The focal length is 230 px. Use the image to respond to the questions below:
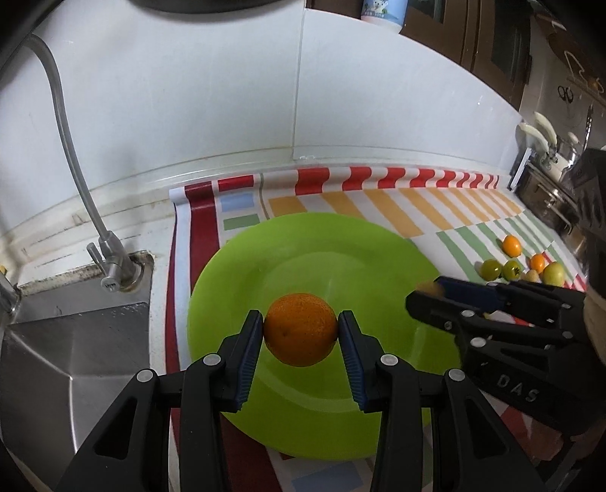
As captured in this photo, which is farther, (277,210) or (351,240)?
(277,210)

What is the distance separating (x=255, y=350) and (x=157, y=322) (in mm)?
120

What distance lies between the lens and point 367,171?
299mm

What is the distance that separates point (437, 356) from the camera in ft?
0.475

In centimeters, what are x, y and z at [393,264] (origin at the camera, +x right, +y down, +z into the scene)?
(9.0, 0.7, 21.1)

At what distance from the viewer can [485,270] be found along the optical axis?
21.7cm

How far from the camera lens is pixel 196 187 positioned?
0.238 meters

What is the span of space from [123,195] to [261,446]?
29.6 centimetres

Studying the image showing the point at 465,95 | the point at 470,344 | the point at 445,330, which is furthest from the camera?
the point at 465,95

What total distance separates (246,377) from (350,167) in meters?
0.284

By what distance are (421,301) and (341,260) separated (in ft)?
0.318

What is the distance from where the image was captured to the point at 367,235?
229 millimetres

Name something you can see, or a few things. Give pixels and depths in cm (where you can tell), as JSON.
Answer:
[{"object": "steel sink", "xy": [72, 348]}, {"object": "plate", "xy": [265, 257], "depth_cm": 20.5}, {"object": "orange", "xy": [300, 328], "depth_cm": 10.9}]

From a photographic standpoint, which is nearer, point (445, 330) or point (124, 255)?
point (445, 330)

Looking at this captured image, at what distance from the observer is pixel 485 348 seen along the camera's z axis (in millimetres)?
65

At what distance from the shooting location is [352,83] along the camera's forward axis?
225 millimetres

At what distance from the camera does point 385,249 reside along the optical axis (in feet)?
0.719

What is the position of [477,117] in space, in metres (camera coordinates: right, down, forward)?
(0.358, -0.283, 0.303)
